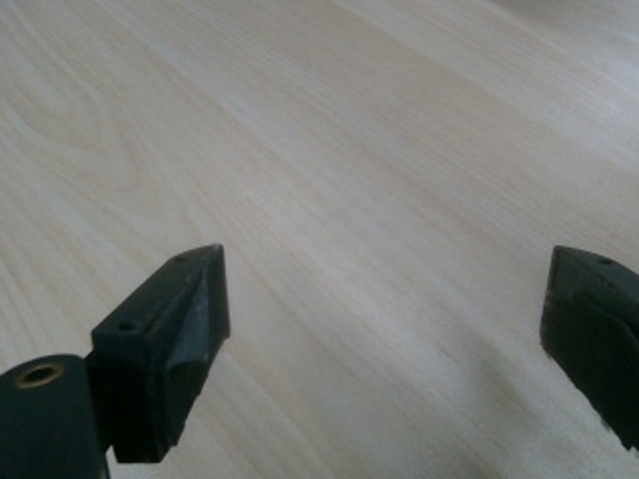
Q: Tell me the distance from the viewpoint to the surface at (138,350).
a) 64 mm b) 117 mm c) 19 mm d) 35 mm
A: a)
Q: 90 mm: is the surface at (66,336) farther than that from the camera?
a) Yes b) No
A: a)
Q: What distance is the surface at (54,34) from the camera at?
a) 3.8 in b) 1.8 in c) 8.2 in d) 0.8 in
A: c)
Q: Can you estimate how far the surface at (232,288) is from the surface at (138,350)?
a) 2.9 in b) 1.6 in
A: a)
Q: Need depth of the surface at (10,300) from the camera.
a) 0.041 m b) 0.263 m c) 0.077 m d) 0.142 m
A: d)
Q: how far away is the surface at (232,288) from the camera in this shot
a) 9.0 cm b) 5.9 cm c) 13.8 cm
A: c)
